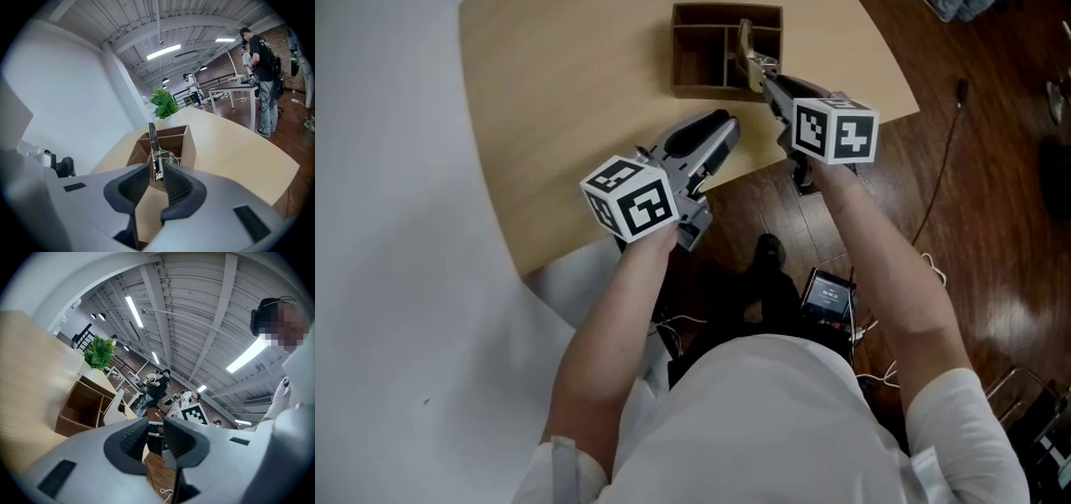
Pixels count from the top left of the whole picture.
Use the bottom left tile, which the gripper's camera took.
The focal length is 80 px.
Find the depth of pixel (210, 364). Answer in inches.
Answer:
It's about 98.4 in away.
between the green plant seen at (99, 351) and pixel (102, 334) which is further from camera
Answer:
My answer is pixel (102, 334).
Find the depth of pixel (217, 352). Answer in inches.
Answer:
Pixel (217, 352) sits about 73.6 in away.
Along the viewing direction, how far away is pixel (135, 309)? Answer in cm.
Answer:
About 180.1 cm.
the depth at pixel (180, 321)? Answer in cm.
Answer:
Pixel (180, 321) sits about 192.4 cm away.
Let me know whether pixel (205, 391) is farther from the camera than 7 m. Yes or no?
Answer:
no
